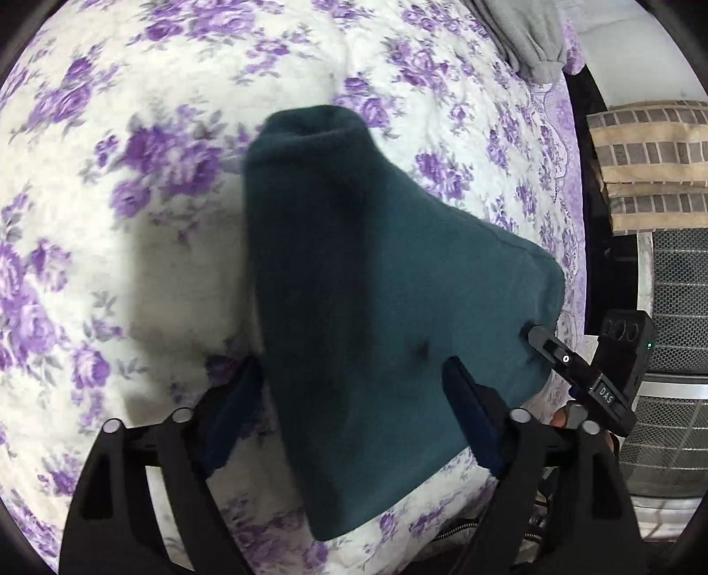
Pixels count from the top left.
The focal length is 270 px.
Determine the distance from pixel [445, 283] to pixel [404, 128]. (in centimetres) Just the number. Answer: 9.3
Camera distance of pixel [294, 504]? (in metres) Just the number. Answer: 0.104
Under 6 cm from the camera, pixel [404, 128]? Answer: Nope.
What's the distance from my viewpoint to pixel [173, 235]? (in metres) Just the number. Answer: 0.078
